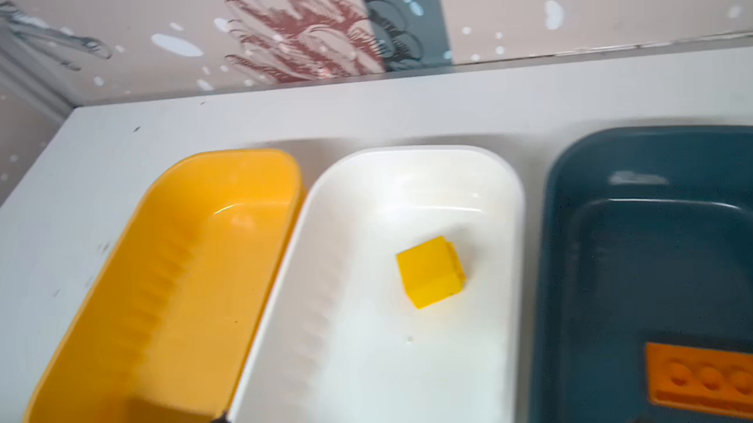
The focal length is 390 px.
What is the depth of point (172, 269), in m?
0.37
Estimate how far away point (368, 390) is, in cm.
28.2
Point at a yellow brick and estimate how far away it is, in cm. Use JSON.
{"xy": [433, 274], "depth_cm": 28.0}
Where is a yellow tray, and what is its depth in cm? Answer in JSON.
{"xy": [144, 370], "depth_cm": 33.7}
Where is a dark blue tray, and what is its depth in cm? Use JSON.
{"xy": [714, 236], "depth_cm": 27.3}
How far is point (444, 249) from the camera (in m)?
0.29
